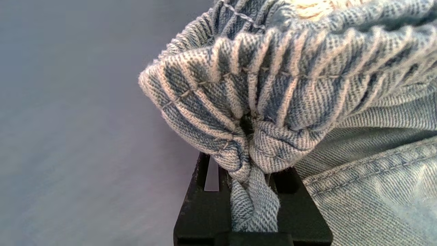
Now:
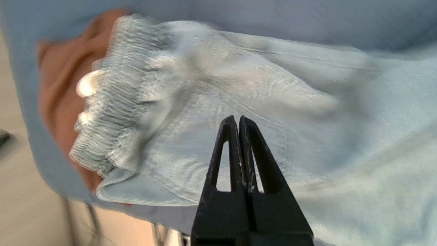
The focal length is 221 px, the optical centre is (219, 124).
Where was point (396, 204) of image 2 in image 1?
out of view
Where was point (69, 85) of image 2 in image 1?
out of view
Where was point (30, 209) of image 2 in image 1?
out of view
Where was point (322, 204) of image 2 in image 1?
out of view
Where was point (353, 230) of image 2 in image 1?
out of view
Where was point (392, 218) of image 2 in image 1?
out of view
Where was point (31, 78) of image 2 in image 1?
out of view
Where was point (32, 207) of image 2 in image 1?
out of view
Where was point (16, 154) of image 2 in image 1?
out of view
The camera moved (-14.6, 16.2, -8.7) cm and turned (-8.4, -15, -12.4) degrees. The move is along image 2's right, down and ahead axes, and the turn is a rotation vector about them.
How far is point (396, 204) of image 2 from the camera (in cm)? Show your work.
Same point in image 1: out of view, so can't triangulate
Estimated depth ≈ 24.2 cm
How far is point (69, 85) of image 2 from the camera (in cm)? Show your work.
Same point in image 1: out of view, so can't triangulate
Estimated depth ≈ 29.6 cm
